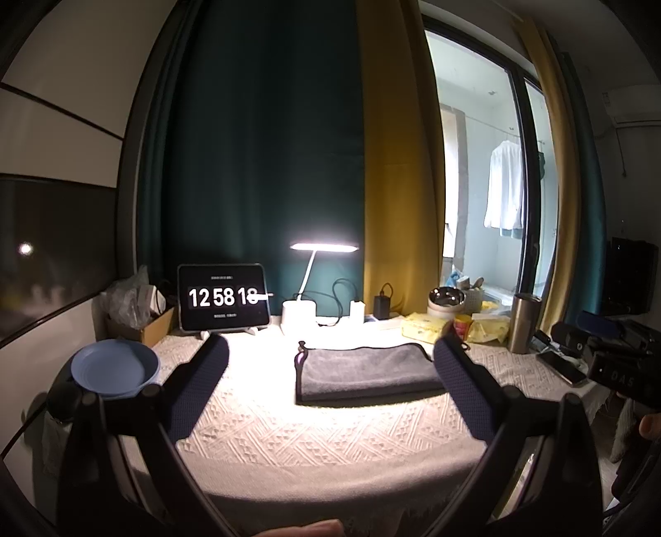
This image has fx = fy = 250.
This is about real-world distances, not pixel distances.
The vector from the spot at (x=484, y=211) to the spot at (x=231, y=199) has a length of 2.530 meters.
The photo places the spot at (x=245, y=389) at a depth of 0.395 meters.
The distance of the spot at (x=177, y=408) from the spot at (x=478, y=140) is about 2.946 meters.
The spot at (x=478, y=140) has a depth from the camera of 2.083 meters.
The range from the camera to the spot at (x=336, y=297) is 0.753 meters.
